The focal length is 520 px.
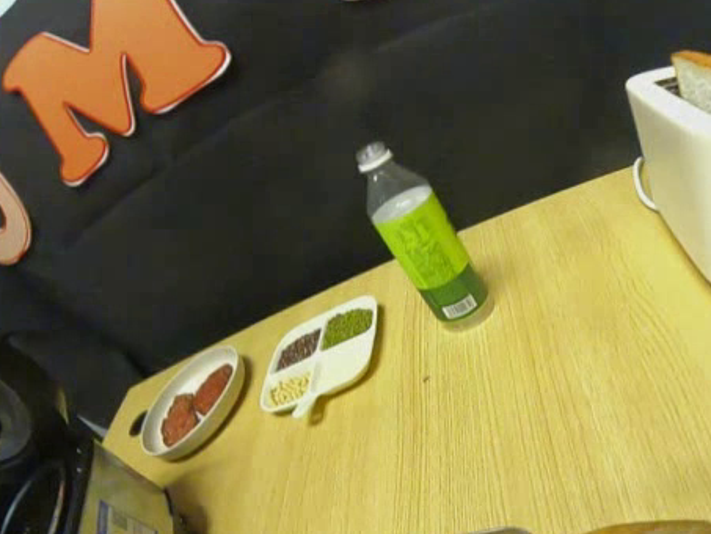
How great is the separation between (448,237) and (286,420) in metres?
0.268

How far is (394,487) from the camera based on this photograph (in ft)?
1.099

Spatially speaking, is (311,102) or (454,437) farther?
(311,102)

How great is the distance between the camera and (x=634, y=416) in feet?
0.857

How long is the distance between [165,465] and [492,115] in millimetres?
643

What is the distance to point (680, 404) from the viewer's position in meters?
0.246

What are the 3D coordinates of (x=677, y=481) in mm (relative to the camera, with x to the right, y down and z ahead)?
(166, 132, 205)

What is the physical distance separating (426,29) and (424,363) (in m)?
0.419

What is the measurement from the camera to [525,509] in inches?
10.01

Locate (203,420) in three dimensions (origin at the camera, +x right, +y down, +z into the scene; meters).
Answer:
(-0.192, 0.191, 0.556)

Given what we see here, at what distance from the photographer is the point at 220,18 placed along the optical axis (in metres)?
0.550

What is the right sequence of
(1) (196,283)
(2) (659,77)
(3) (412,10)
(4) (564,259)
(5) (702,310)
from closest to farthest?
(5) (702,310) → (2) (659,77) → (4) (564,259) → (3) (412,10) → (1) (196,283)

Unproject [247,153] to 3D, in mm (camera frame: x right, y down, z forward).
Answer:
(-153, -171, 654)

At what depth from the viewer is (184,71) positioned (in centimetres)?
59.6

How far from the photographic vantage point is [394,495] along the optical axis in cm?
32.9

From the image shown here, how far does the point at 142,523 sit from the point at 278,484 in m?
0.141

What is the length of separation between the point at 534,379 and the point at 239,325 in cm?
58.5

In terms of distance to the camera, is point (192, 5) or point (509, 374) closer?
point (509, 374)

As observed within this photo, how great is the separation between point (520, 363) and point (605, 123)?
0.374m

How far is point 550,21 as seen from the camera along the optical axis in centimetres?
48.5

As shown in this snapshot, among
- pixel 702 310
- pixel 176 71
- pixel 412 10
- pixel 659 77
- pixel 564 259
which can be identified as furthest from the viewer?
pixel 176 71

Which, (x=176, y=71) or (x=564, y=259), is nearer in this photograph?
(x=564, y=259)

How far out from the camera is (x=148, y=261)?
782mm
